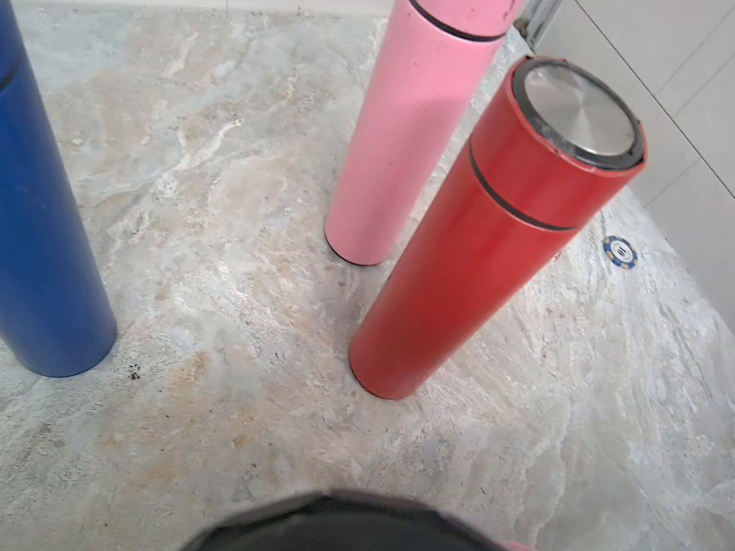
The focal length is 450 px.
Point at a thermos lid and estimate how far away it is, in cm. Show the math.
Position in the image: (573, 109)
Endpoints: (520, 67), (638, 162)
Span in pixels = sqrt((638 - 520)^2 + (162 - 67)^2) = 151 px
Physical span ≈ 5.7 cm
Depth = focal length * physical span / span in pixels = 450 * 5.7 / 151 = 17.0 cm
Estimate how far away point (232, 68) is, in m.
0.469
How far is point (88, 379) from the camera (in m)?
0.302
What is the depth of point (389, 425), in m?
0.340
